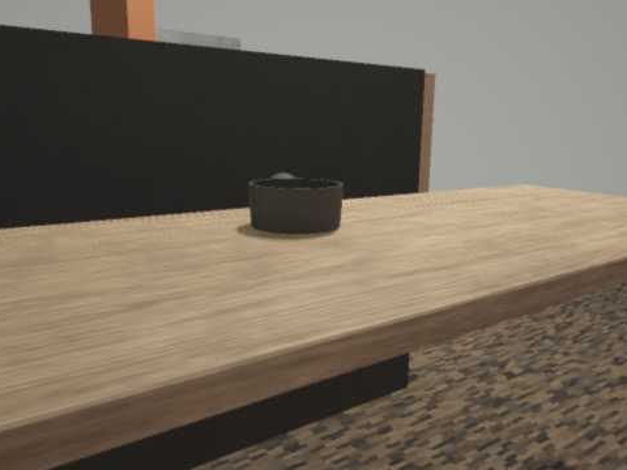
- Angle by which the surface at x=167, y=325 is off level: 0°
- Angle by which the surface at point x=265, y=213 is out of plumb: 3°
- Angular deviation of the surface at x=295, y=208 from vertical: 2°
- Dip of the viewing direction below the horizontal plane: 12°
